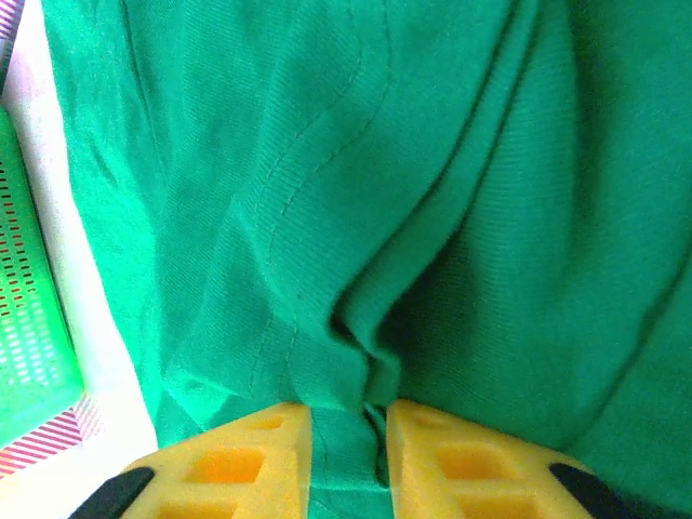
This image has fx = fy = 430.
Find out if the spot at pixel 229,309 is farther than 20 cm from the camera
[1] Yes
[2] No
[2] No
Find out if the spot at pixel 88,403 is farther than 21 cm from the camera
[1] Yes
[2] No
[1] Yes
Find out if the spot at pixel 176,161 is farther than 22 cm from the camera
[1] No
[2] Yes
[1] No
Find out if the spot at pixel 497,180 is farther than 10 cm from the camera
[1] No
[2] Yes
[1] No
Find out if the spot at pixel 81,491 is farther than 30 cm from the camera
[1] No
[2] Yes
[2] Yes
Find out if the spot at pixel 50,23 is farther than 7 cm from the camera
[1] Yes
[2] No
[1] Yes
